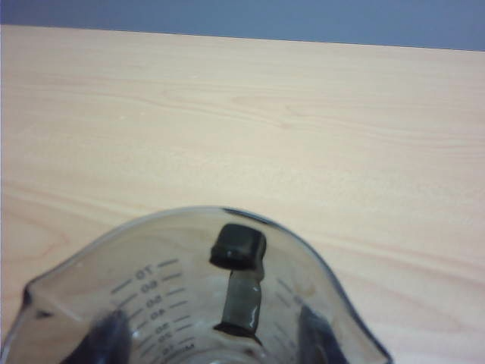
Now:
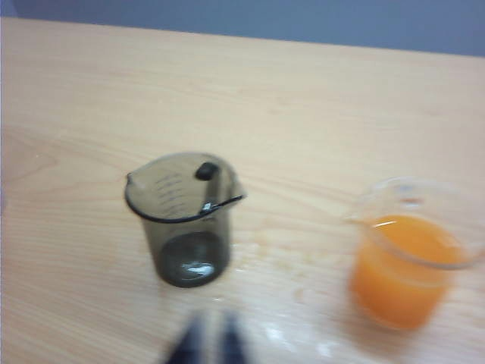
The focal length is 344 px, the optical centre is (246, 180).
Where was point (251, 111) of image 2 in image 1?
[254, 125]
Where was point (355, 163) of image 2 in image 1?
[428, 200]
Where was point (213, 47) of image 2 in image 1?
[191, 48]
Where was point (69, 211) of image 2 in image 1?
out of view
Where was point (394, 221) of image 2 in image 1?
out of view
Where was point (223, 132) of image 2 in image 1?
[218, 158]
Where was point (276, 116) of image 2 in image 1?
[291, 132]
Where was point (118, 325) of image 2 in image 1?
out of view
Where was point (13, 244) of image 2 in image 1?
out of view
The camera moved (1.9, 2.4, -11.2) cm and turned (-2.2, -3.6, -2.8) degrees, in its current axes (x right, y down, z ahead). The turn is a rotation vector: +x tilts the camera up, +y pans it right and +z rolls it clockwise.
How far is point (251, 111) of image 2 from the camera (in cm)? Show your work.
Same point in image 1: (254, 125)
Lens distortion: small
With the camera's turn undone = (254, 125) rotated by (2.2, 3.6, 2.8) degrees = (279, 112)
Parallax in x = 279 - 251 = 28 px
Pixels from centre = 279 - 246 = 33 px
Depth = (focal length * move right - pixels from centre * move ahead) / parallax = (344 * 1.9 - 33 * (-11.2)) / 28 = (653.6 - (-369.6)) / 28 = 1023.2 / 28 = 36.5 cm
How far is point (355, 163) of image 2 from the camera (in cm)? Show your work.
Same point in image 1: (428, 200)
Lens distortion: small
With the camera's turn undone = (428, 200) rotated by (2.2, 3.6, 2.8) degrees = (455, 197)
Parallax in x = 455 - 355 = 100 px
Pixels from centre = 455 - 246 = 209 px
Depth = (focal length * move right - pixels from centre * move ahead) / parallax = (344 * 1.9 - 209 * (-11.2)) / 100 = (653.6 - (-2340.8)) / 100 = 2994.4 / 100 = 29.9 cm
